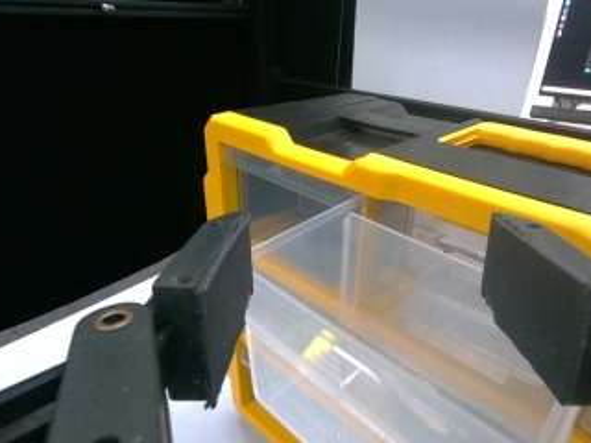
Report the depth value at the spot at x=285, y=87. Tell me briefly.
1.491 meters from the camera.
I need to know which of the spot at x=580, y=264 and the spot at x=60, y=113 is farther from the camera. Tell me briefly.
The spot at x=60, y=113 is deeper.
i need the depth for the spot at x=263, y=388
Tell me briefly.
Somewhere near 0.187 meters.
